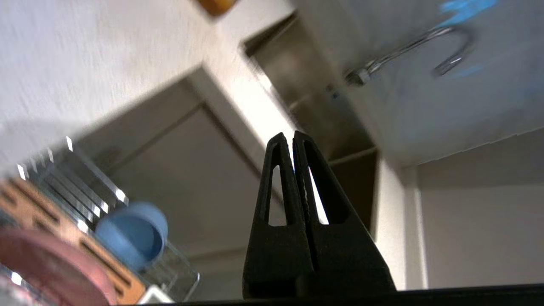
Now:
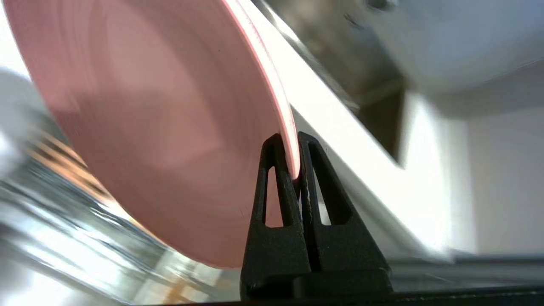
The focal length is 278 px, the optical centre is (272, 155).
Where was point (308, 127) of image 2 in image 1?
hidden
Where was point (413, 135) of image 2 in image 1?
[381, 201]
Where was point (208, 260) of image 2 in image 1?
out of view
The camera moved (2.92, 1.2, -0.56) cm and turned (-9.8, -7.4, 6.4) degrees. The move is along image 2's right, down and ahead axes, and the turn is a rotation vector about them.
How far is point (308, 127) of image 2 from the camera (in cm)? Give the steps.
Match in image 1: hidden, so can't triangulate
Estimated depth ≈ 47.6 cm
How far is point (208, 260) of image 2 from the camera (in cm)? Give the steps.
Match in image 1: out of view, so can't triangulate
Estimated depth ≈ 19.0 cm
